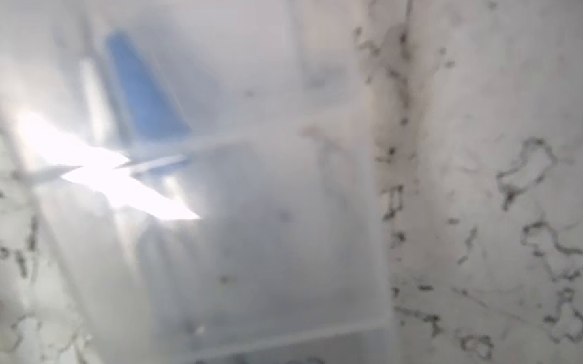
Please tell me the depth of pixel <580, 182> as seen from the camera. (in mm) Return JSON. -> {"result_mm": 71}
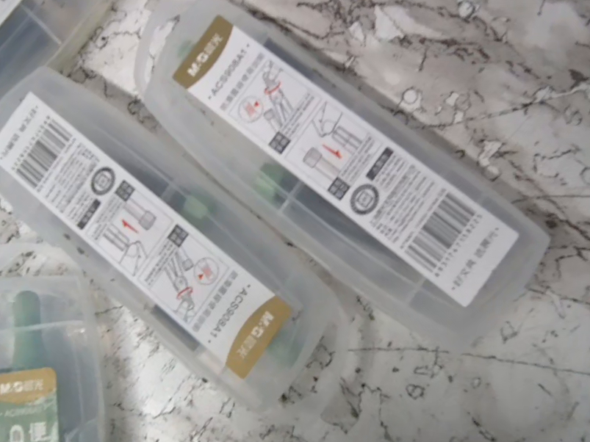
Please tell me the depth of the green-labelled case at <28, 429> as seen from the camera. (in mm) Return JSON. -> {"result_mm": 142}
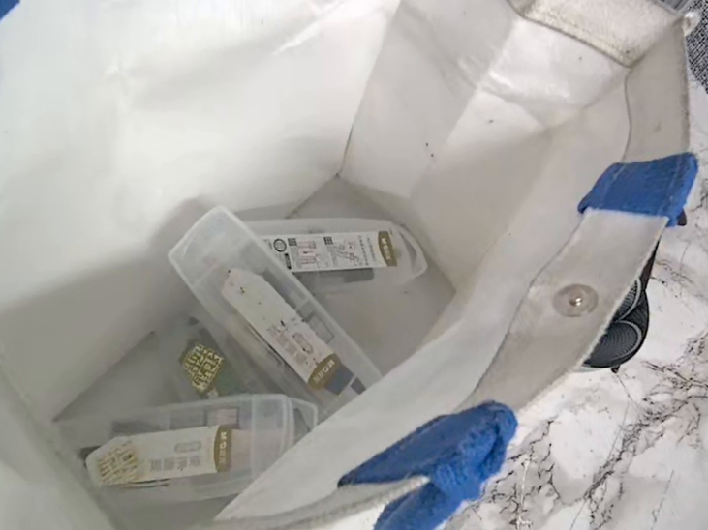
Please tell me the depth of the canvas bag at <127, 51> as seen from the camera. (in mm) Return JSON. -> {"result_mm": 290}
